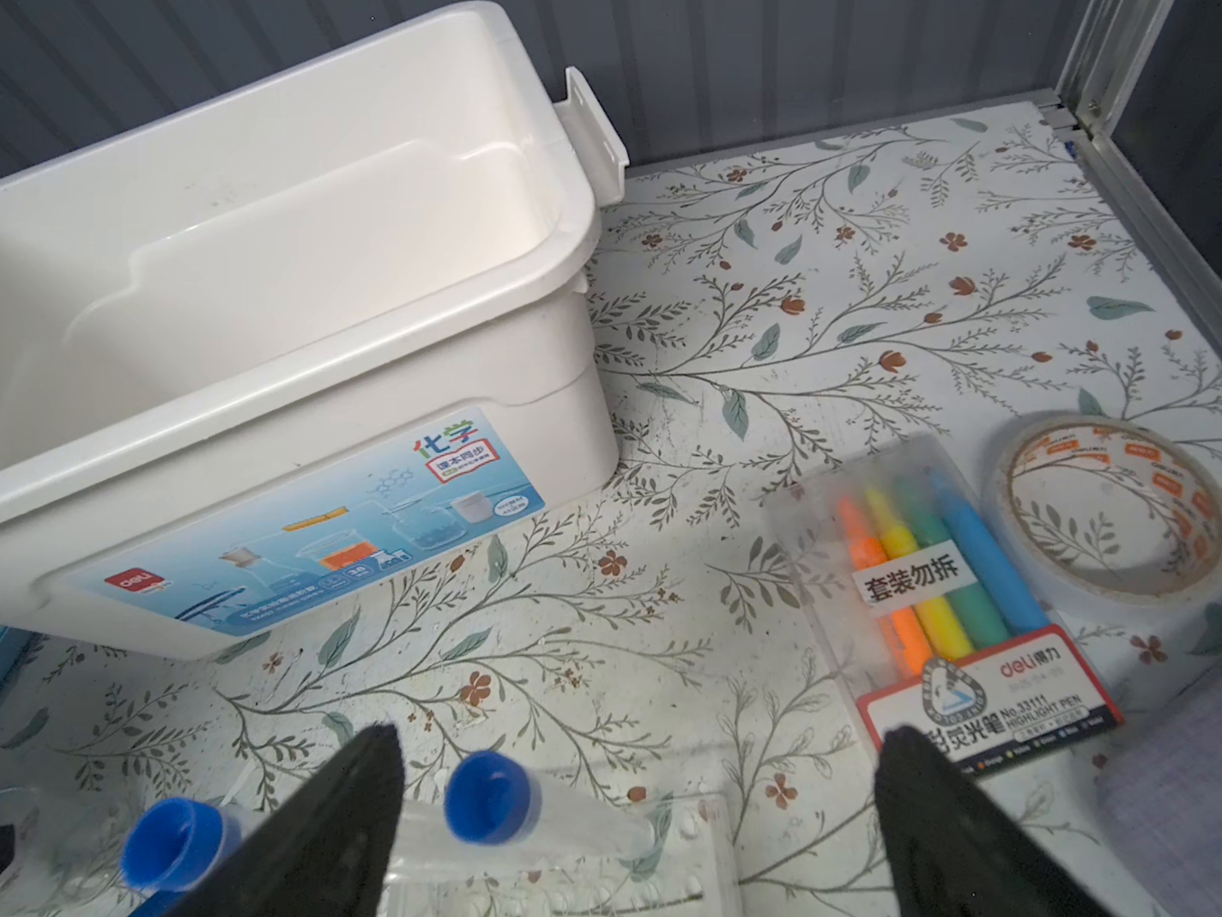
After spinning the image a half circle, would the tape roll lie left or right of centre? left
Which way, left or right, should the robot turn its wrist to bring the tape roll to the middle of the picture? right
